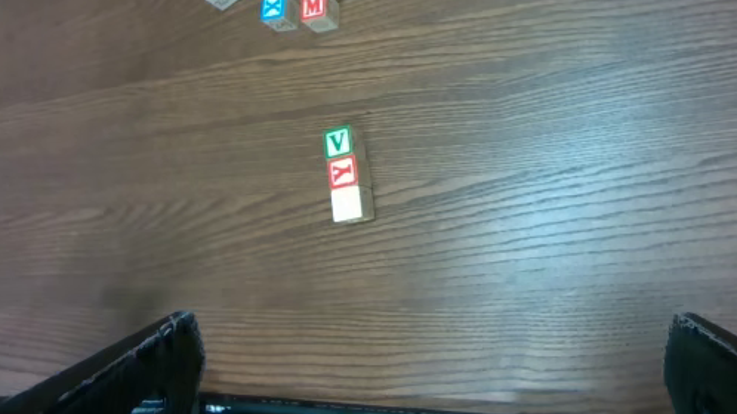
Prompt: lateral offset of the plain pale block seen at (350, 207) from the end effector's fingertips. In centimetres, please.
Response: Left: 7.8 centimetres

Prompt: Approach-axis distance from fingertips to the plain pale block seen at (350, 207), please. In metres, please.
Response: 0.322 metres

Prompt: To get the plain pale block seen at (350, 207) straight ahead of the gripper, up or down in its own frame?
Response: Down

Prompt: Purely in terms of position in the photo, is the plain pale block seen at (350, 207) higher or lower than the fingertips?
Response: Higher

